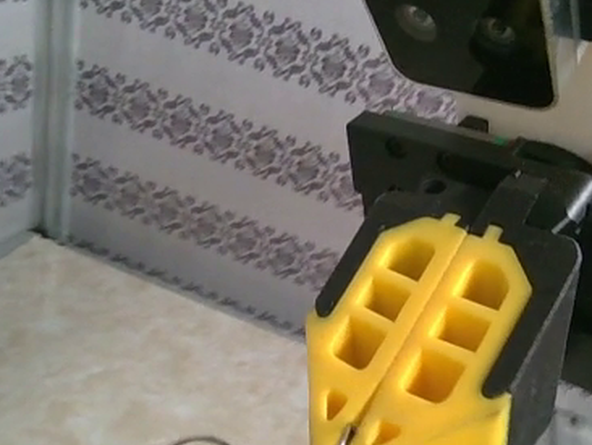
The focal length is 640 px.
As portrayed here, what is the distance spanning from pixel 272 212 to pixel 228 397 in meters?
0.26

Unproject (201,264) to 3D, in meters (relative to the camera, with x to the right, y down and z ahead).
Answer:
(-0.135, 0.062, 0.942)

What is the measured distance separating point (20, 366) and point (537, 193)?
26.76 inches

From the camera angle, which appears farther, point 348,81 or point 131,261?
point 131,261

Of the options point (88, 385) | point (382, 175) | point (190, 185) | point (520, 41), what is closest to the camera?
point (520, 41)

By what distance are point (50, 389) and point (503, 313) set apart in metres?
0.65

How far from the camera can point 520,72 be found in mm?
131

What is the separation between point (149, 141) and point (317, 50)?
0.27 m

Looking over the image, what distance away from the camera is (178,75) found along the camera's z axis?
84.0 centimetres

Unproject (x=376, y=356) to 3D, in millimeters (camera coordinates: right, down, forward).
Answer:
(18, 29, 136)

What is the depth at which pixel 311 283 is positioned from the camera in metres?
0.89

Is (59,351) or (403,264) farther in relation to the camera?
(59,351)

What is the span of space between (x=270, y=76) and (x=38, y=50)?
12.11 inches

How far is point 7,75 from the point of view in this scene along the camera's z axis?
0.83 meters

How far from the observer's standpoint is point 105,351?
75.0 centimetres

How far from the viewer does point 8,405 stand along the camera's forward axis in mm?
654

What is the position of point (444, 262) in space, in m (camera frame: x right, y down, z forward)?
(0.034, 0.009, 0.143)

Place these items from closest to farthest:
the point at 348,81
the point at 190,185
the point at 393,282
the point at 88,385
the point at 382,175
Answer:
the point at 393,282 < the point at 382,175 < the point at 88,385 < the point at 348,81 < the point at 190,185

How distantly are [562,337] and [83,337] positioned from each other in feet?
2.32

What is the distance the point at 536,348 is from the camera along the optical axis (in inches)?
4.89

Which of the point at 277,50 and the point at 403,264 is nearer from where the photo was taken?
the point at 403,264

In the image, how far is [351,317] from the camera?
0.473 feet

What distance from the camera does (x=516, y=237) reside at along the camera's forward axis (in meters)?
0.14
